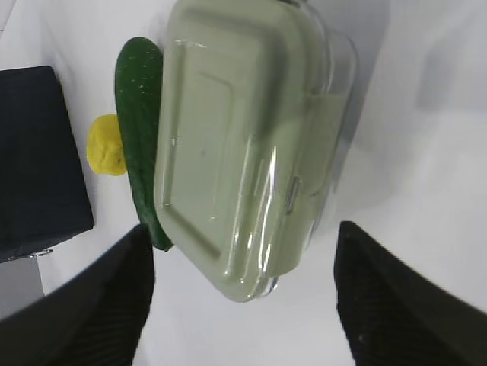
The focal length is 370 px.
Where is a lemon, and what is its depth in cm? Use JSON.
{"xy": [106, 148], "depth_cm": 33.7}
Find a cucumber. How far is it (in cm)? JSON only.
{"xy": [141, 122], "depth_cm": 27.7}
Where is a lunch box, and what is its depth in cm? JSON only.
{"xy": [244, 145], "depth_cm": 15.3}
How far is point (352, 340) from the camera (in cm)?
10.2
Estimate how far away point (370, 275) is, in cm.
9.0
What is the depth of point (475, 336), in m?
0.063
